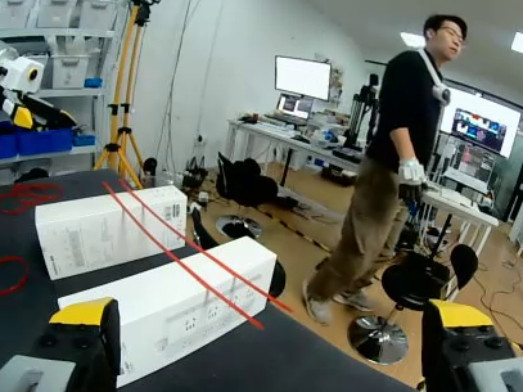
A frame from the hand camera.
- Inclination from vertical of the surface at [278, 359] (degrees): 90
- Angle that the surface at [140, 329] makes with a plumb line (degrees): 3
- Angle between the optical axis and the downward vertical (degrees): 68
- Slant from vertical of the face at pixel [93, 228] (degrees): 1
